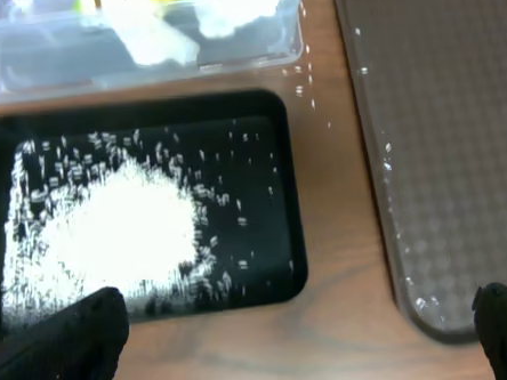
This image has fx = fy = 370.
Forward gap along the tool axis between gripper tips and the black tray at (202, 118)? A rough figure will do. 27cm
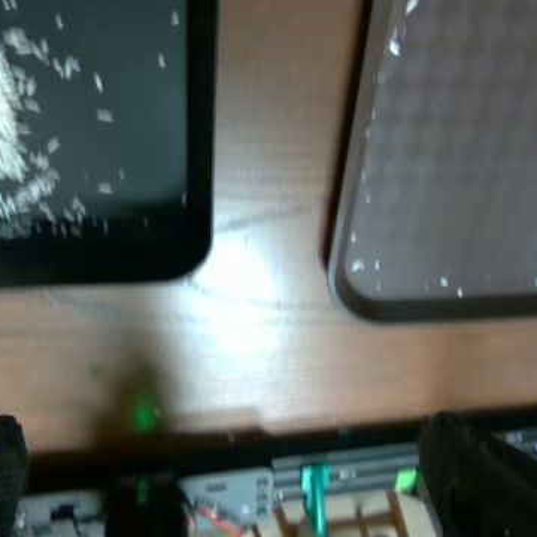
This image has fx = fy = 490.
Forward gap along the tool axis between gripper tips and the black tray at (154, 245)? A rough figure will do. 18cm
